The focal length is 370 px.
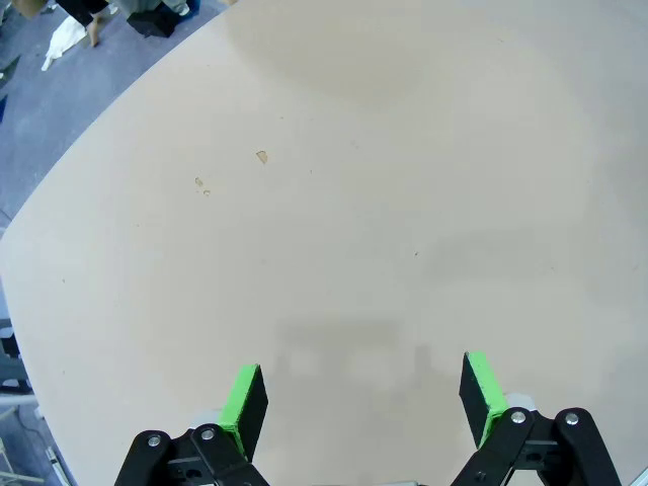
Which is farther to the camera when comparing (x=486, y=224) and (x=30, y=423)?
(x=30, y=423)

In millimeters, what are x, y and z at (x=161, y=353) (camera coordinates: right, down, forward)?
(-131, 87, 272)

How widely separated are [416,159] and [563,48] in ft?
0.605

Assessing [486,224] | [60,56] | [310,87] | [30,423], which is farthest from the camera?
[60,56]

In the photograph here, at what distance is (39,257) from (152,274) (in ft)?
0.596

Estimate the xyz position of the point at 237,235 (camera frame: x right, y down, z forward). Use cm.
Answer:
(-6.4, -0.9, 27.3)

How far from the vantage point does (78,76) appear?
1.648 m

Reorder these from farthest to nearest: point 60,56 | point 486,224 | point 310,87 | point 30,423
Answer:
point 60,56 > point 30,423 > point 310,87 > point 486,224

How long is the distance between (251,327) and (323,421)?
0.279 ft

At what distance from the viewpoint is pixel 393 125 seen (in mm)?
260

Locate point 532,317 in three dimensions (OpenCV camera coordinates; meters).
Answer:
(0.142, 0.047, 0.216)

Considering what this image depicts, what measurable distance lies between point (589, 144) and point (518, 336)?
15.9 centimetres

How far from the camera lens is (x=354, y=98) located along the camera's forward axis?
0.270 meters

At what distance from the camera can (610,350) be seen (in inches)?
7.72

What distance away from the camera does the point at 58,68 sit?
68.30 inches

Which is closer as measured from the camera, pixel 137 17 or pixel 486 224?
pixel 486 224

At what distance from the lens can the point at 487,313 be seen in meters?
0.224

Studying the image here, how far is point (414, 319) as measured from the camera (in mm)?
234

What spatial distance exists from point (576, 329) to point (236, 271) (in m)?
0.251

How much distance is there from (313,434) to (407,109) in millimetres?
248

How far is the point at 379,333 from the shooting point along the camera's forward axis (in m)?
0.238

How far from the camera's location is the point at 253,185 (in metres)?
0.277

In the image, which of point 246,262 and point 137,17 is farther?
point 137,17
